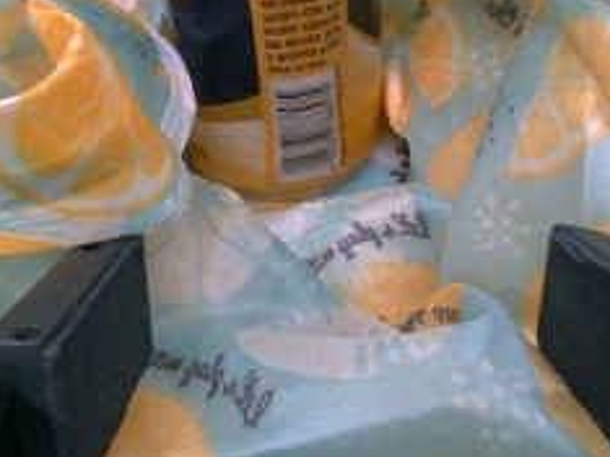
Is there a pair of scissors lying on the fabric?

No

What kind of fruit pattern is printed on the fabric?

Orange citrus slices

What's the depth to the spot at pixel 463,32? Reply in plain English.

Its depth is about 0.13 m.

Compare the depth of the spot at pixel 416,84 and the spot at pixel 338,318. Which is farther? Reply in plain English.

It would be the spot at pixel 416,84.

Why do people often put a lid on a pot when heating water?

A lid keeps the heat in, so the water boils faster.

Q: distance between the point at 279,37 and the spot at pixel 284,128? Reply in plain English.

Estimated: 0.02 m.

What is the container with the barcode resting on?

A crumpled, light blue patterned cloth

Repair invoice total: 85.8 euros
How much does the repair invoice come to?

The repair invoice comes to 85.8 euros.

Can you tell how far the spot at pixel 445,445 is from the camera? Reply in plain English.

I'd say 0.09 m.

